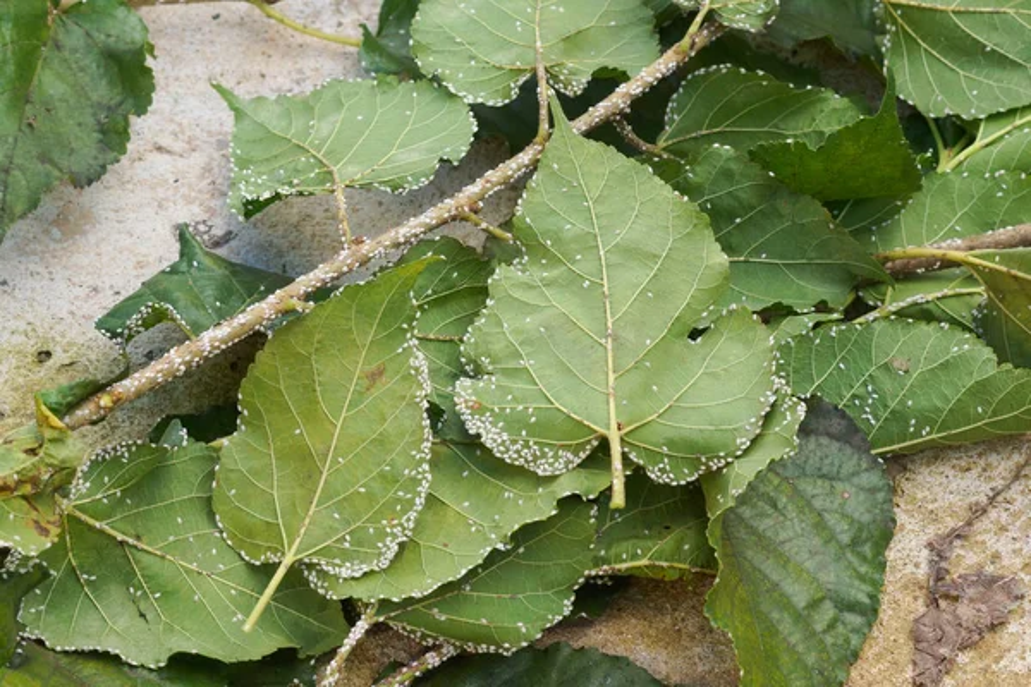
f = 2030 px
**Let me check the distance from the tree twig seen at (373, 246) to the small green leaflet seen at (614, 330). Answer in centimetres. Format: JSON**
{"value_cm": 8.3}

**What does the small green leaflet seen at (614, 330) measure across? Answer in centimetres. Format: JSON**
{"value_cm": 8.7}

**Hey, how wide's the tree twig seen at (373, 246)? Answer in centimetres. Format: JSON**
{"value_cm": 0.6}

**For the dark green leaf seen at (164, 571), is its width over 4 cm? Format: JSON**
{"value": true}

**Depth reading at the dark green leaf seen at (164, 571)? Answer in centimetres. Format: JSON**
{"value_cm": 59.4}

